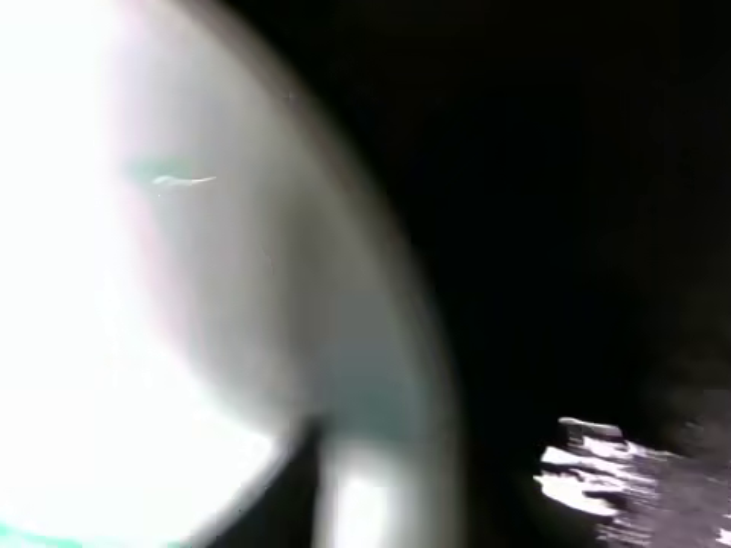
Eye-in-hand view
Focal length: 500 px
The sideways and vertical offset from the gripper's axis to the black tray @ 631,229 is 4.2 cm right and 4.3 cm up.
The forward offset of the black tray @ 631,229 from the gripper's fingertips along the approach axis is 0.7 cm.
